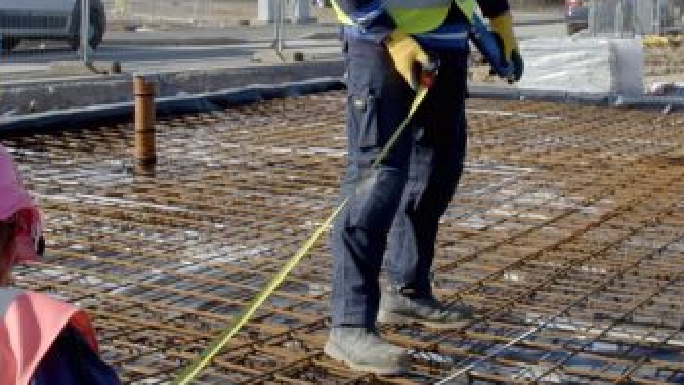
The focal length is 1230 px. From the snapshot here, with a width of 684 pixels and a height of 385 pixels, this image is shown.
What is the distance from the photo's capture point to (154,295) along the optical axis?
12.5ft

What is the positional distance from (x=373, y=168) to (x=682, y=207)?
2325mm

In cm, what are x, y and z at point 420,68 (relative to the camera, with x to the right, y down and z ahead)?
(20, -32, 315)

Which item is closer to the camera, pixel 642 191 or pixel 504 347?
pixel 504 347

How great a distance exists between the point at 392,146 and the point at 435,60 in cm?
29

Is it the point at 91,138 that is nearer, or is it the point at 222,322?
the point at 222,322

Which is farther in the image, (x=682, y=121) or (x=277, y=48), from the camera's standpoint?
(x=277, y=48)

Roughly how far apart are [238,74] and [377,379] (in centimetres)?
704

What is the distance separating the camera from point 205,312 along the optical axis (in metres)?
3.58

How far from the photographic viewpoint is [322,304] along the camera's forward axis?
376cm

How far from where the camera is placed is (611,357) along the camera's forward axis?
10.8 ft

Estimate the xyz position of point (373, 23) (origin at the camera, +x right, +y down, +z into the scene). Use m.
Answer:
(0.08, -0.44, 3.19)

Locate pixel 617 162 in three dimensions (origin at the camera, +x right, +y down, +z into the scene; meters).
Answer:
(1.39, -0.15, 6.19)

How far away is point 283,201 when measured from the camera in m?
5.17

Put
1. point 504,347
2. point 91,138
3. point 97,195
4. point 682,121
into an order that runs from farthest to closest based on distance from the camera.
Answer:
1. point 682,121
2. point 91,138
3. point 97,195
4. point 504,347

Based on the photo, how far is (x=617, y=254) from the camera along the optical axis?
14.2 ft

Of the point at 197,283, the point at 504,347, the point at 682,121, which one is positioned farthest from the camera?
the point at 682,121

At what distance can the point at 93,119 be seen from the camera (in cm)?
701

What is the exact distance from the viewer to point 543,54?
37.8 feet

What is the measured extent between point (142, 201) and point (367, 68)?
2.06 metres

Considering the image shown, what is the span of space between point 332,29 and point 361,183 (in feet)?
48.9

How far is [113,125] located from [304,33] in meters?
10.1

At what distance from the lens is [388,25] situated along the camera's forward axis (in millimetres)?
3203
